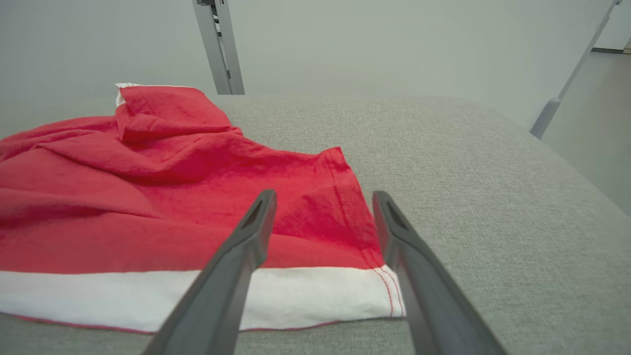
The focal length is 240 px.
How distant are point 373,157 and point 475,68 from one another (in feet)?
2.015

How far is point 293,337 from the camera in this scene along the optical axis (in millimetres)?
134

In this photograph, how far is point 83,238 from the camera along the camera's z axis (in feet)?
0.489

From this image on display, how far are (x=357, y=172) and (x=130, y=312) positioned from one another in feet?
0.636

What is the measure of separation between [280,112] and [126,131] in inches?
6.88

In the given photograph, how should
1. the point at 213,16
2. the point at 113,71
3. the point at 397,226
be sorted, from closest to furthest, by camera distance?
1. the point at 397,226
2. the point at 213,16
3. the point at 113,71

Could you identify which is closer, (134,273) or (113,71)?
(134,273)

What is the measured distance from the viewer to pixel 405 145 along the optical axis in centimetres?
27.0

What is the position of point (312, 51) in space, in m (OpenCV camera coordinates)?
(-0.008, -0.320, 0.623)

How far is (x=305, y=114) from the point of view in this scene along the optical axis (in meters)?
0.325

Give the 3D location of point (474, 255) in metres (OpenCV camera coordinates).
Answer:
(0.113, 0.056, 0.171)

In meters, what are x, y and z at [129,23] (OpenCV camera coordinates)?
(-0.451, -0.371, 0.569)

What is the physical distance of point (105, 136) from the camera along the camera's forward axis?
0.693 ft

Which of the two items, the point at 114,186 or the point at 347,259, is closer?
the point at 347,259

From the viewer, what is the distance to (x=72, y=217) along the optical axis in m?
0.154

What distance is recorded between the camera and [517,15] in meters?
0.569

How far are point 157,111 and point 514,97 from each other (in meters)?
0.896

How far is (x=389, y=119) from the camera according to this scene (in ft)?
1.048

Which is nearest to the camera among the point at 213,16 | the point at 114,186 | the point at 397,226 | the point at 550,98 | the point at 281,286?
the point at 397,226

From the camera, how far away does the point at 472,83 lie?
67.7 centimetres

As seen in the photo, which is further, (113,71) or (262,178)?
(113,71)

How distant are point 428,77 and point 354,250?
66.4 centimetres

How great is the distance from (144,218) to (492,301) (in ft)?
0.739
